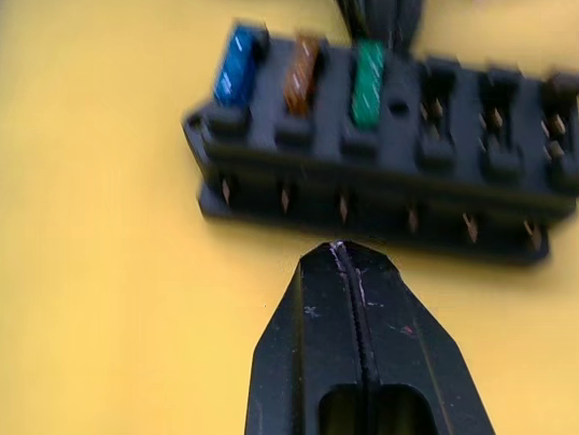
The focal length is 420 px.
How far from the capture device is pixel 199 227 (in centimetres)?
11.7

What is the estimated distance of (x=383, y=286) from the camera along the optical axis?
77 mm

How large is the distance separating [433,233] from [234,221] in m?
0.053

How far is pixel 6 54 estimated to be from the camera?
0.456 ft

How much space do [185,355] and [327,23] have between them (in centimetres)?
11.3

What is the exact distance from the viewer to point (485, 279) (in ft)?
0.373

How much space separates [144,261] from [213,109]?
45mm

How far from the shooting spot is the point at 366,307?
2.71 inches

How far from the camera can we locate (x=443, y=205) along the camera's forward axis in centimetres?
10.0

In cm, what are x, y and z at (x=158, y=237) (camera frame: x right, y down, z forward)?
(-3.5, 0.5, 11.5)

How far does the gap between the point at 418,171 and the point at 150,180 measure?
0.240ft

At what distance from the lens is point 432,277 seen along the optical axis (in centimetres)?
11.4

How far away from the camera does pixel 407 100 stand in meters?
0.100

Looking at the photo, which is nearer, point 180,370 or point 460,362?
point 460,362

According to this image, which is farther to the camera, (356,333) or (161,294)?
(161,294)

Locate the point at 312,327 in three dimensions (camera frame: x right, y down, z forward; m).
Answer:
(0.003, 0.016, 0.064)

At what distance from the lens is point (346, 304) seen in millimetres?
70

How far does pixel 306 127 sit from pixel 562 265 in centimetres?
8.2

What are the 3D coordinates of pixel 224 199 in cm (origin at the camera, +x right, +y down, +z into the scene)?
(-1.6, -0.5, 10.9)

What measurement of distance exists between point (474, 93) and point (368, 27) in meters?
0.040
